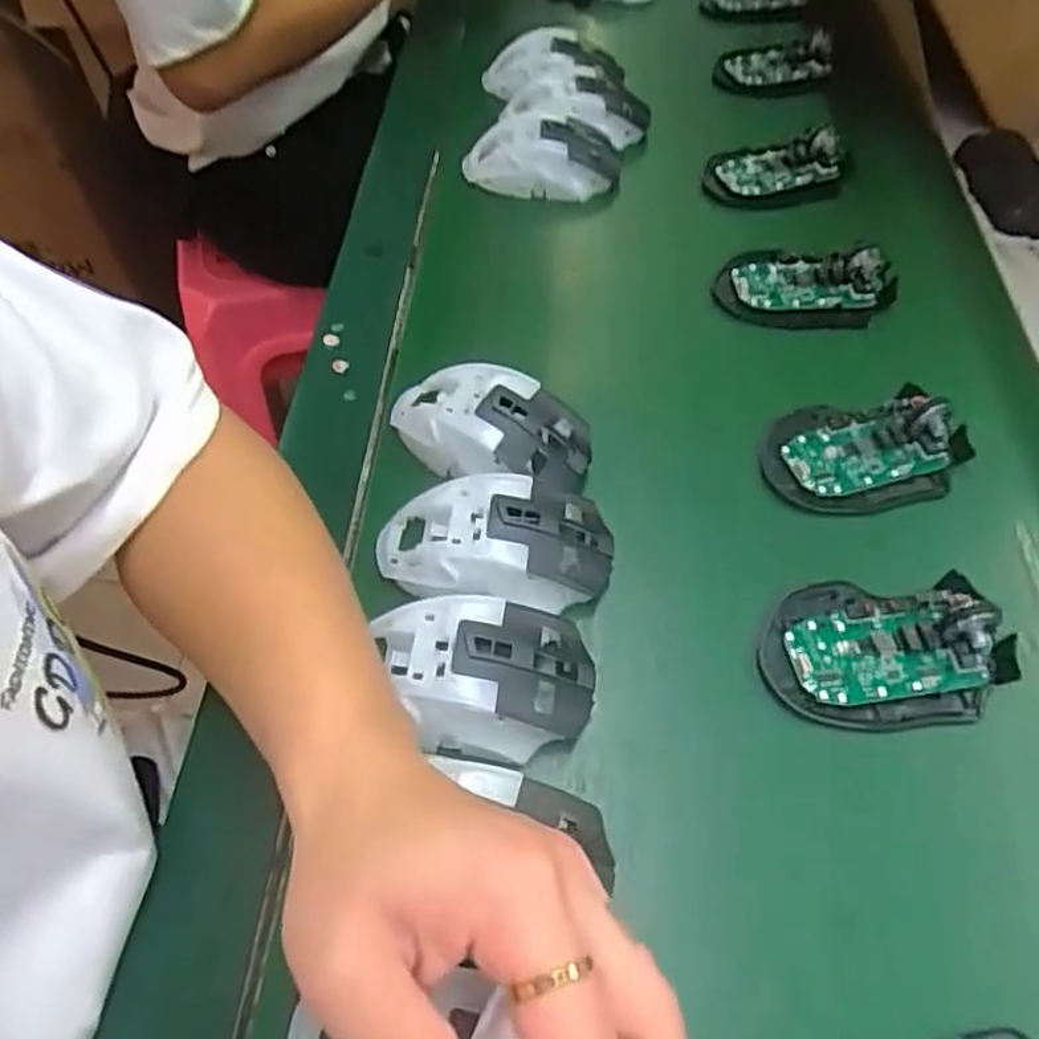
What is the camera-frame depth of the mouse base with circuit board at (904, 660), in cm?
37.5
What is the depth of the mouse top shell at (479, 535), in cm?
39.4
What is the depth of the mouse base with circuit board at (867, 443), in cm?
44.3
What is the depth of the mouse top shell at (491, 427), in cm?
43.4
